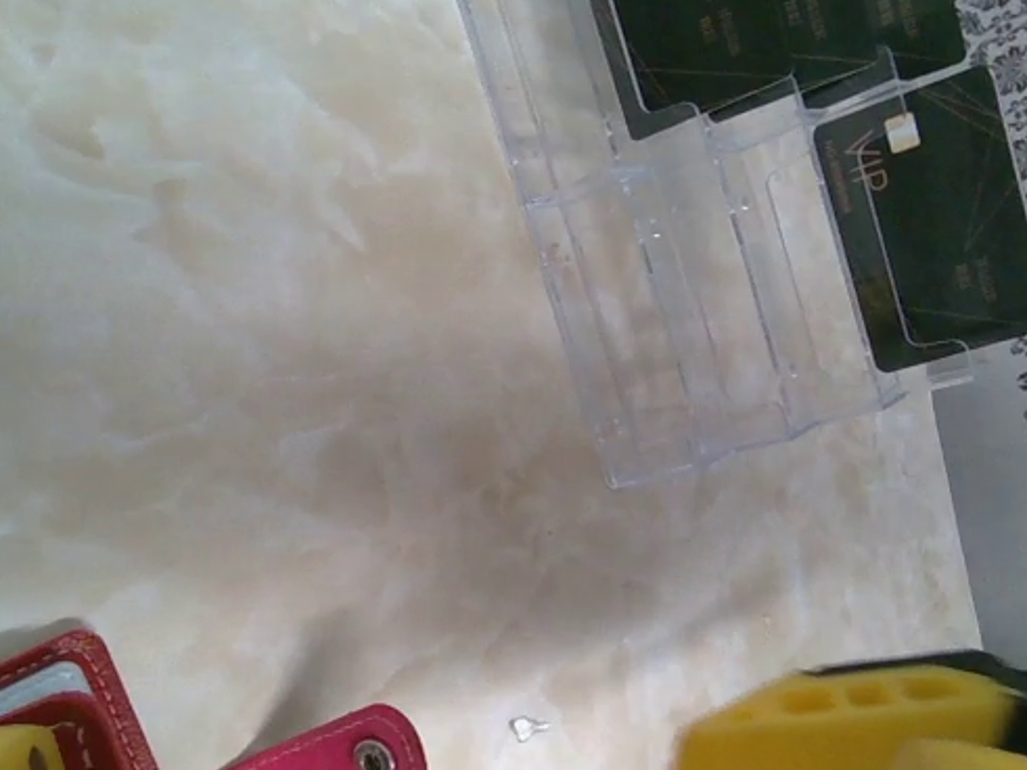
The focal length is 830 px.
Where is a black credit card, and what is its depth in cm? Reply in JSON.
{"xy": [925, 193], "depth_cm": 26.5}
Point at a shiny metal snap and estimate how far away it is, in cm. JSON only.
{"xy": [377, 764], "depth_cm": 16.6}
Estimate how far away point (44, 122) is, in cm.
16.7
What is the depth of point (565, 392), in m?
0.273
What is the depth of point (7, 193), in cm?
16.1
